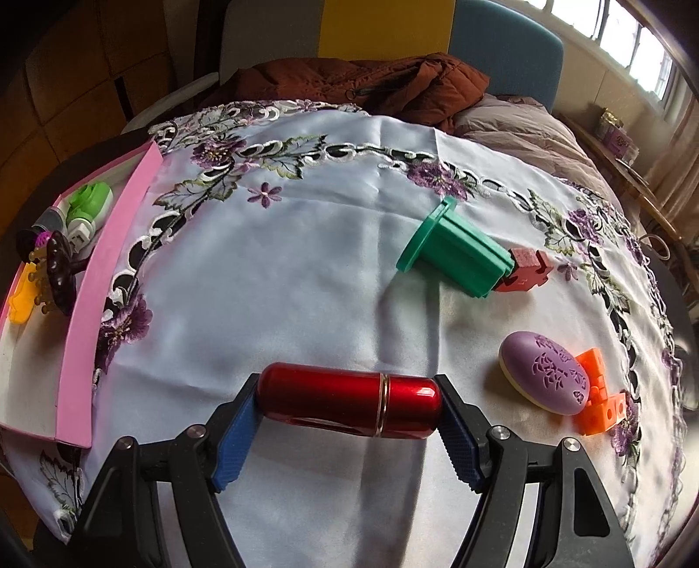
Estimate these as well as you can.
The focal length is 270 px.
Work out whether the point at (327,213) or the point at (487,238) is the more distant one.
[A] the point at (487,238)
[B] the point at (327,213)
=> [B] the point at (327,213)
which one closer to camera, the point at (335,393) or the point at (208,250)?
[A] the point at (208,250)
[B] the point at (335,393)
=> [B] the point at (335,393)
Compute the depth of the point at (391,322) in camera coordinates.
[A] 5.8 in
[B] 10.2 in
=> [A] 5.8 in
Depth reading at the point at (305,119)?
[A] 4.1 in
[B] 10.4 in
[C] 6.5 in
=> [B] 10.4 in
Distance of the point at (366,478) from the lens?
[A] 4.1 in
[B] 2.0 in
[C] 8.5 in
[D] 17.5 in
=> [A] 4.1 in
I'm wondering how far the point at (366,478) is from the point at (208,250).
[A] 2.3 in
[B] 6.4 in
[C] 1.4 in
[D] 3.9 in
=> [B] 6.4 in
